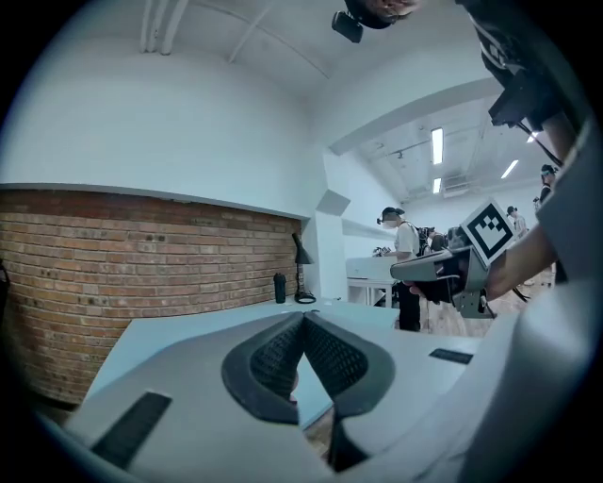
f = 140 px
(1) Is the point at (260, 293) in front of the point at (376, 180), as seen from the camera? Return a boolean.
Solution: True
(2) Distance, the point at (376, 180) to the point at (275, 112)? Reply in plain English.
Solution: Somewhere around 2788 mm.
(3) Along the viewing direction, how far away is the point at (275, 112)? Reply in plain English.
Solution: Close to 1131 mm.
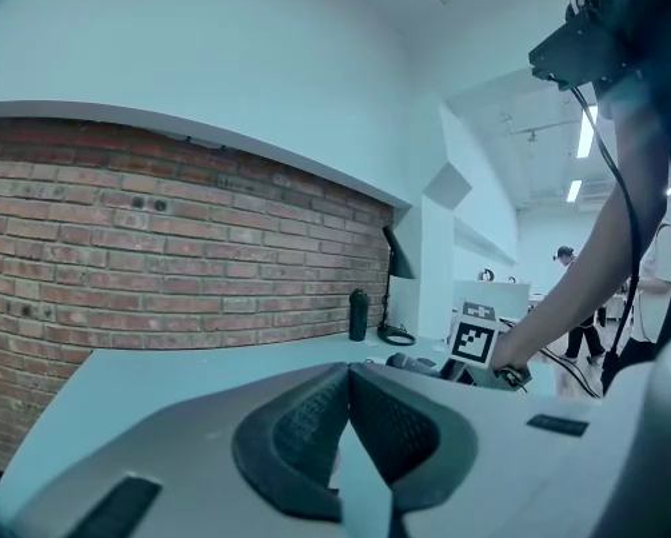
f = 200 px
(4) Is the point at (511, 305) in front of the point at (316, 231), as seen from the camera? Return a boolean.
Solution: False
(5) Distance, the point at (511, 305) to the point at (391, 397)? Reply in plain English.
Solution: Somewhere around 1552 mm.
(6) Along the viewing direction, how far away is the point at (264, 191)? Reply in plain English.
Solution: Close to 684 mm.
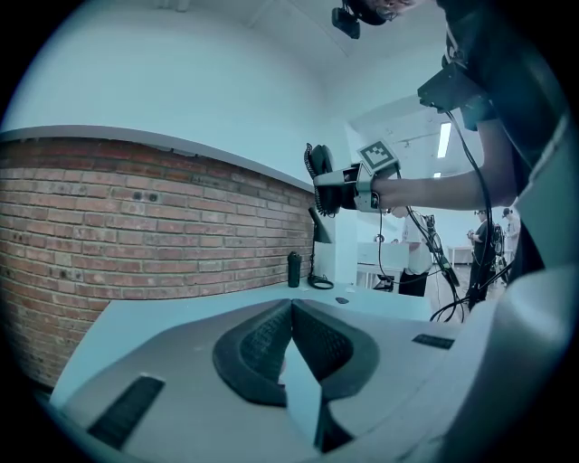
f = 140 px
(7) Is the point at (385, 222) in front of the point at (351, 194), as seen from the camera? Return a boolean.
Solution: False
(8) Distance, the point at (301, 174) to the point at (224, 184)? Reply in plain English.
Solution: Somewhere around 474 mm.
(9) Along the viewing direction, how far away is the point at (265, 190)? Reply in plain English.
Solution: Close to 817 mm.
